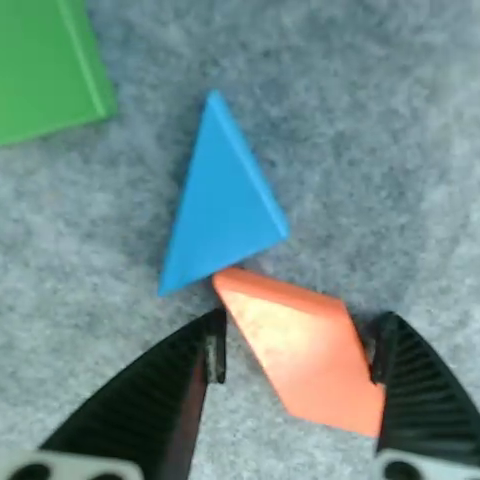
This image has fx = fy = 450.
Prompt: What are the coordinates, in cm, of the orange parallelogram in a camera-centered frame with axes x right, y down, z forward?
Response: (1.0, 2.2, 10.9)

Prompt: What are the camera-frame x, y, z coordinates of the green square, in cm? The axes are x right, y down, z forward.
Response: (-4.5, -3.1, 8.4)

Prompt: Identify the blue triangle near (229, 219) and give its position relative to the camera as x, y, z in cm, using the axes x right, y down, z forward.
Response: (-0.6, -0.5, 9.8)

